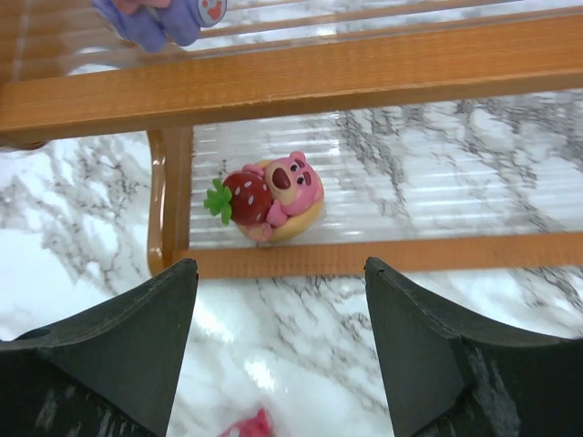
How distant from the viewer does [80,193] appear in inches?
11.56

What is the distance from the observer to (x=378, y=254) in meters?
0.226

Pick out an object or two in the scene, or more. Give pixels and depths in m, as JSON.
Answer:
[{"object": "bear", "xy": [276, 194], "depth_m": 0.210}, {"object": "shelf", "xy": [365, 68], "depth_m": 0.106}]

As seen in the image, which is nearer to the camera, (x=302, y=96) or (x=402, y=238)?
(x=302, y=96)

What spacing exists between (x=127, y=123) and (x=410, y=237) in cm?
19.3

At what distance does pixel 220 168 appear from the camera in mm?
279

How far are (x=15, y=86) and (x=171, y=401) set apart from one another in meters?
0.121

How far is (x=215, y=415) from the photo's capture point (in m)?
0.240

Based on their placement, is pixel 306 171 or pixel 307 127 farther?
pixel 307 127

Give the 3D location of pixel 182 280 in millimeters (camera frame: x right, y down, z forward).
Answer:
(-41, 22, 132)

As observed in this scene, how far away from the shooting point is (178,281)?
0.418 ft

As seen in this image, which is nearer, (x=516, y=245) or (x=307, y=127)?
(x=516, y=245)

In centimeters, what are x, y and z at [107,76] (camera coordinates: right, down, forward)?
(-6.2, -4.8, 11.8)

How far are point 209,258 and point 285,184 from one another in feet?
0.250

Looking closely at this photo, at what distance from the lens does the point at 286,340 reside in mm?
245

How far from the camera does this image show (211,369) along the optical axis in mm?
247

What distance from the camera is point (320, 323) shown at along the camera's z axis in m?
0.244

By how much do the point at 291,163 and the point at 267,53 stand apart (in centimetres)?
10.7
